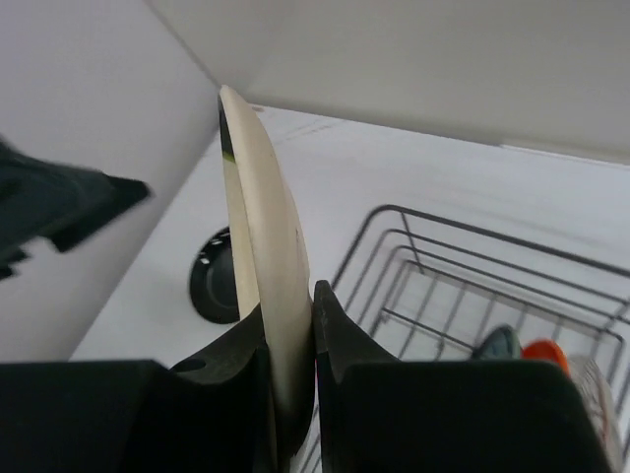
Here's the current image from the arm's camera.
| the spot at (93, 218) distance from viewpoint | 275 millimeters. |
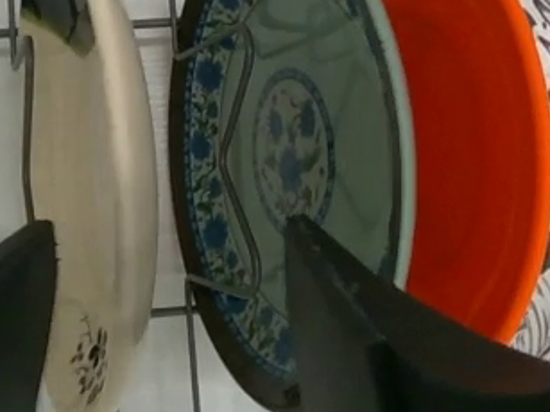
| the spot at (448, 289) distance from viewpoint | 187 millimeters. |
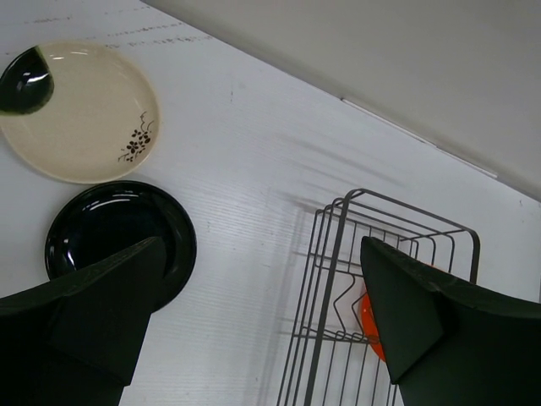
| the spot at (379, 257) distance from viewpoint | 124 millimeters. |
